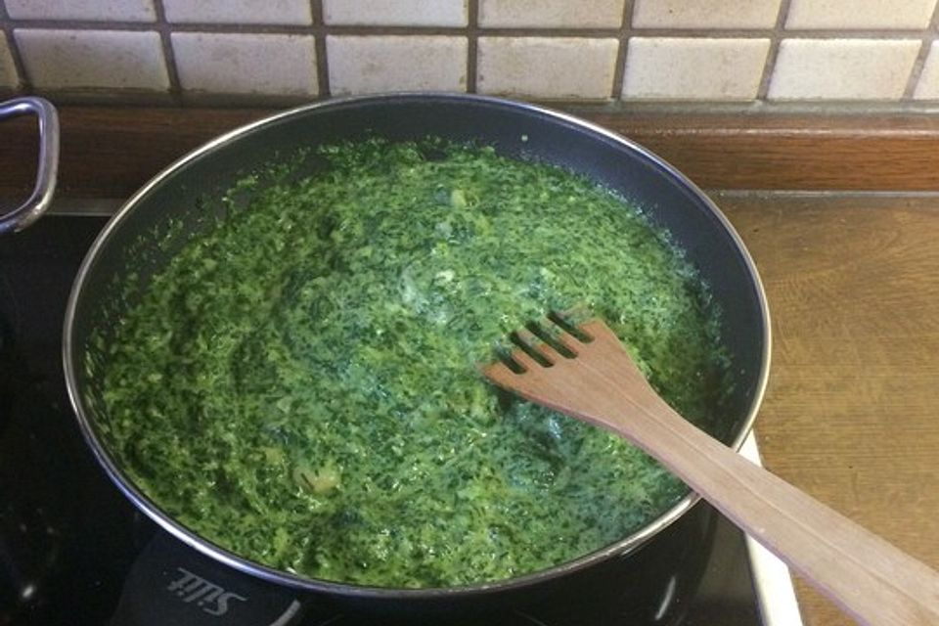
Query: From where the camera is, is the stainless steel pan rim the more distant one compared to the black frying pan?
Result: No.
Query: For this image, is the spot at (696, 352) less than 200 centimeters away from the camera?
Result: Yes.
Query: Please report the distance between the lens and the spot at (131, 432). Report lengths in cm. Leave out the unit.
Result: 66.7
